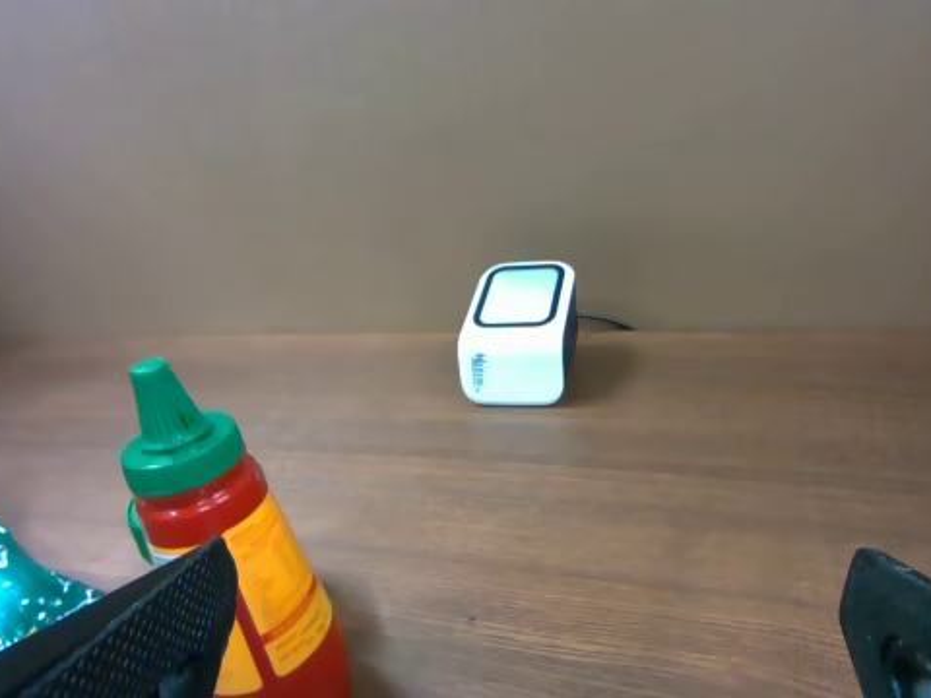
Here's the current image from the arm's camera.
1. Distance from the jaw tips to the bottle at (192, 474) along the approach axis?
105 millimeters
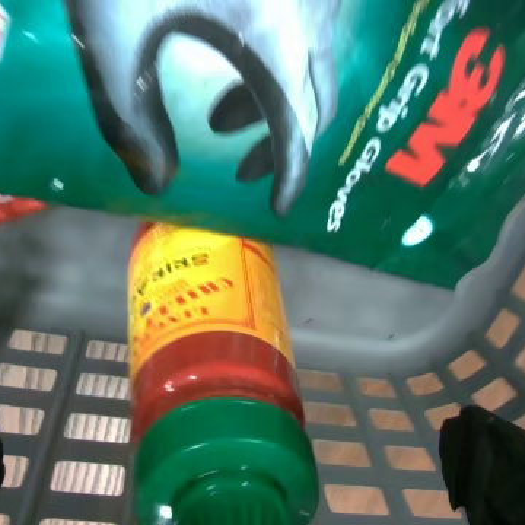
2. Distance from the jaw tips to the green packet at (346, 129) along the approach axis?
92 millimeters
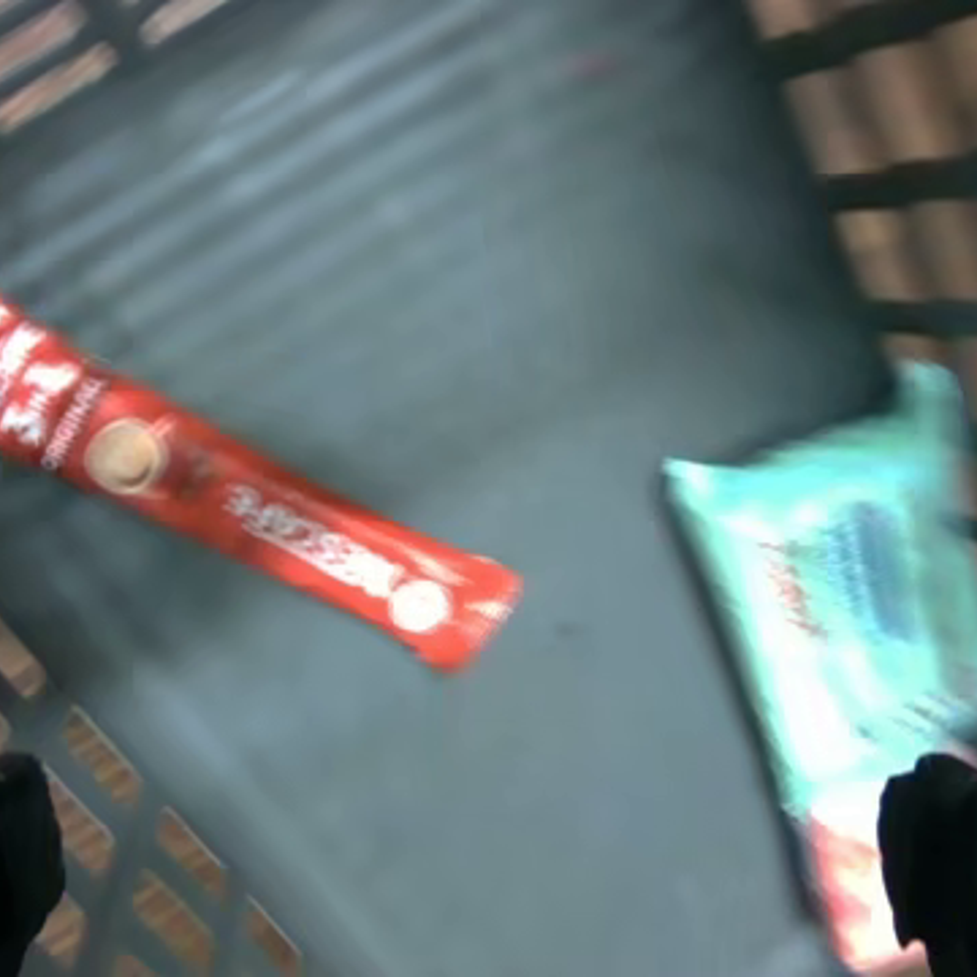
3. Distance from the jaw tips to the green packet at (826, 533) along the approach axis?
135 millimeters
